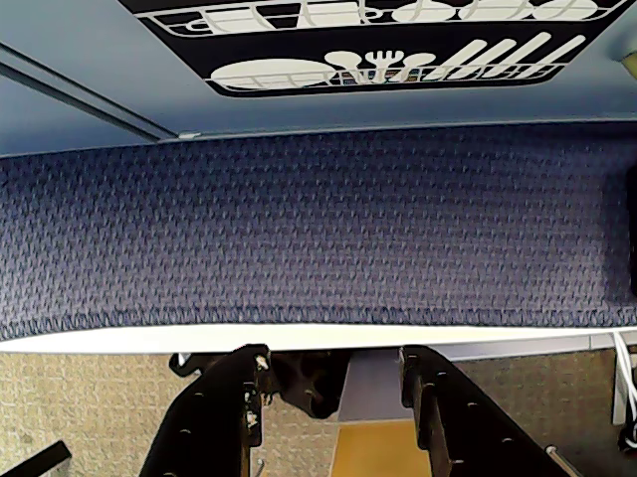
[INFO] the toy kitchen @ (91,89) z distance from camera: 235 millimeters
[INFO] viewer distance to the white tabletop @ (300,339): 333 millimeters
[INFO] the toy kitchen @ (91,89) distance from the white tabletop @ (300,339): 161 millimeters
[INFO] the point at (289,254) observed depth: 315 millimeters
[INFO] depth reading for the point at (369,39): 199 millimeters
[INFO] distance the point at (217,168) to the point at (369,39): 136 millimeters
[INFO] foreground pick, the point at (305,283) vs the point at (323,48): the point at (323,48)
